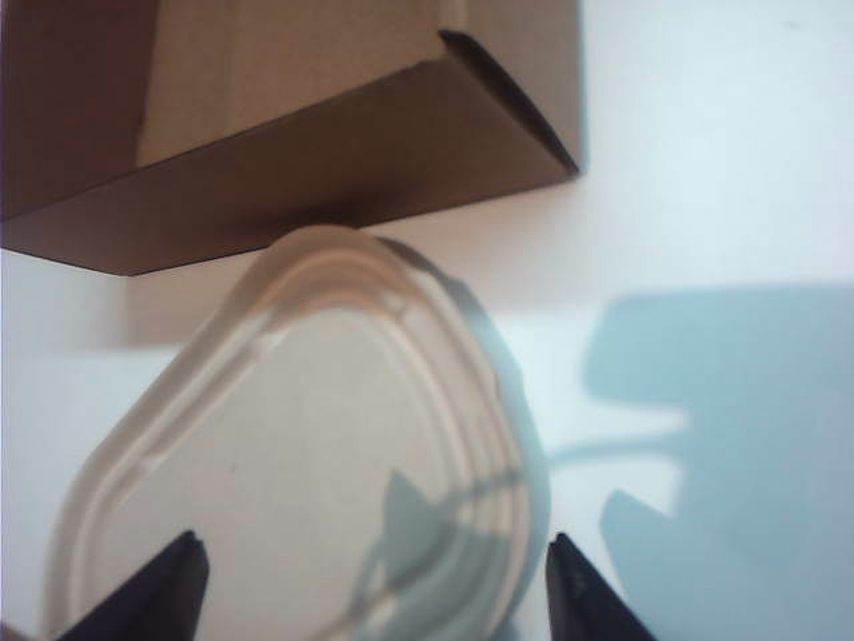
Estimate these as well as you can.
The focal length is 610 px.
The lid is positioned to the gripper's left.
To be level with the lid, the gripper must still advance 2.8 inches.
